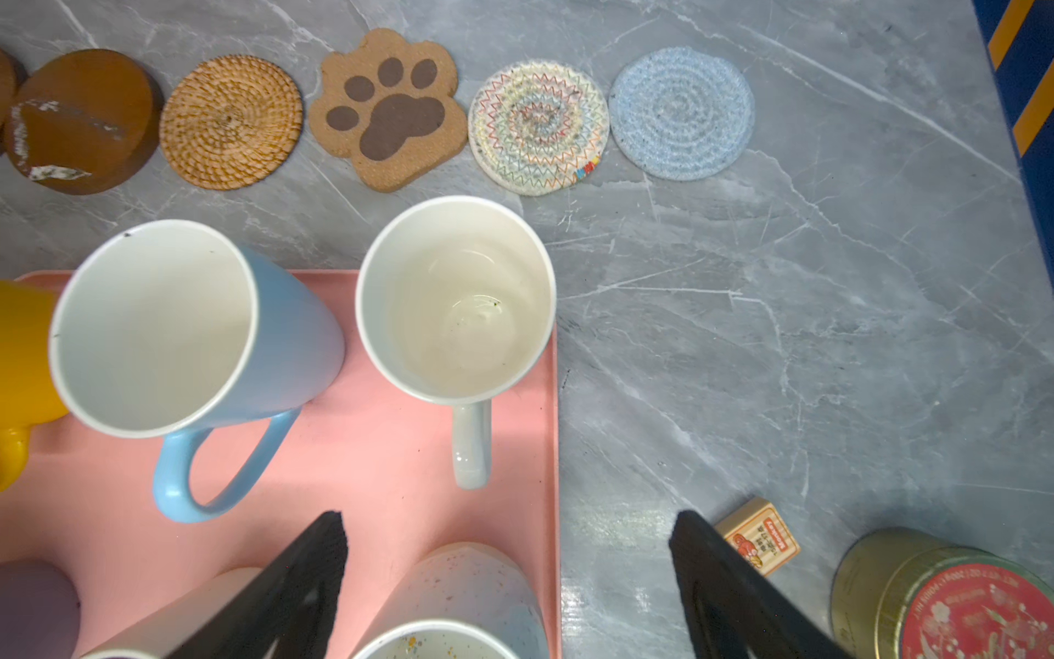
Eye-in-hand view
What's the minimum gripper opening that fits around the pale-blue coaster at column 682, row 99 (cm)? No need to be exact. about 11 cm
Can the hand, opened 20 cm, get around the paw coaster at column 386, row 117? yes
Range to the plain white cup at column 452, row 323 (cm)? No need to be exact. about 25 cm
